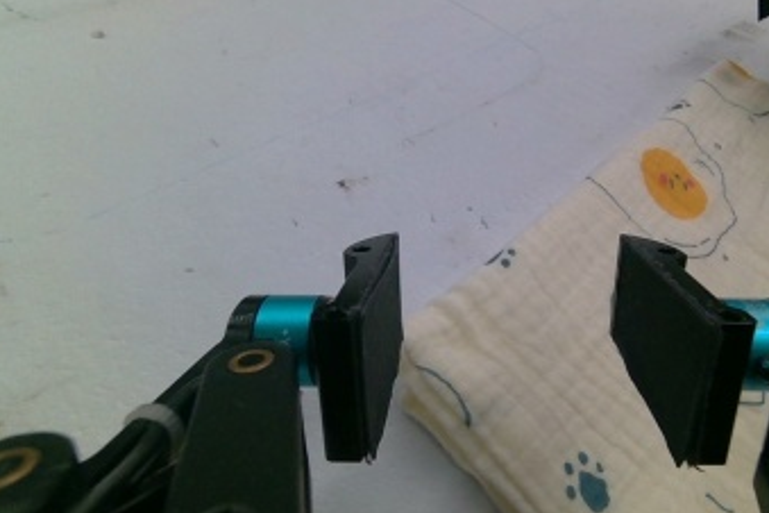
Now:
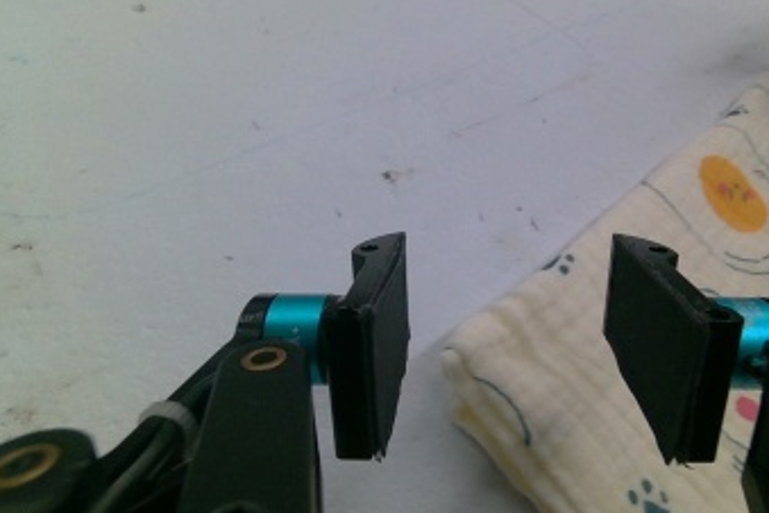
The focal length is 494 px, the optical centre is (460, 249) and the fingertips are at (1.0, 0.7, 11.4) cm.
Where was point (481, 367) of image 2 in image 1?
[422, 356]
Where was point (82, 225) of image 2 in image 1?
[46, 246]
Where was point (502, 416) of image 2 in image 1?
[444, 400]
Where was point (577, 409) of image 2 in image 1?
[516, 391]
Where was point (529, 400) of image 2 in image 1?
[469, 385]
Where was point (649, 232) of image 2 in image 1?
[591, 225]
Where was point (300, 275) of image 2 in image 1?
[259, 283]
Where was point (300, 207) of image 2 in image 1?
[258, 219]
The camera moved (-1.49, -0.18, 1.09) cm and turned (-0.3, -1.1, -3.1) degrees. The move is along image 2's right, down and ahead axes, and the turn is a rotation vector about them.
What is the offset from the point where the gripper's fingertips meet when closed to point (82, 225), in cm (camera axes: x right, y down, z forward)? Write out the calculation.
Match in image 1: (46, 246)
Lens distortion: small
With the camera's turn undone = (46, 246) rotated by (0.3, 1.1, 3.1) degrees = (63, 222)
Parallax in x = 63 - 82 = -19 px
Pixels from centre = 63 - 460 = -397 px
Depth = (focal length × move right - pixels from centre × move ahead) / parallax = (494 × (-1.49) - (-397) × 1.09) / (-19) = (-736.06 - (-432.73)) / (-19) = -303.33 / (-19) = 16.0 cm
Right of the camera = (x - centre x) × depth / focal length = (82 - 460) × 16.0 / 494 = -12.2 cm
Down from the camera = (y - centre y) × depth / focal length = (225 - 249) × 16.0 / 494 = -0.8 cm
From the fingertips = (right, down, depth) - fingertips = (-12.2, -0.8, 16.0) - (1.0, 0.7, 11.4) = (-13.2, -1.5, 4.6) cm
Would the fingertips close on that exact spot? no
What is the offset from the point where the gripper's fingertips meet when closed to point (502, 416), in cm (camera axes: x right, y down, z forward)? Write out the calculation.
Match in image 1: (444, 400)
Lens distortion: small
With the camera's turn undone = (444, 400) rotated by (0.3, 1.1, 3.1) degrees = (445, 396)
Parallax in x = 445 - 502 = -57 px
Pixels from centre = 445 - 460 = -15 px
Depth = (focal length × move right - pixels from centre × move ahead) / parallax = (494 × (-1.49) - (-15) × 1.09) / (-57) = (-736.06 - (-16.35)) / (-57) = -719.71 / (-57) = 12.6 cm
Right of the camera = (x - centre x) × depth / focal length = (502 - 460) × 12.6 / 494 = 1.1 cm
Down from the camera = (y - centre y) × depth / focal length = (416 - 249) × 12.6 / 494 = 4.3 cm
From the fingertips = (right, down, depth) - fingertips = (1.1, 4.3, 12.6) - (1.0, 0.7, 11.4) = (0.1, 3.6, 1.2) cm
Would the fingertips close on that exact spot? no
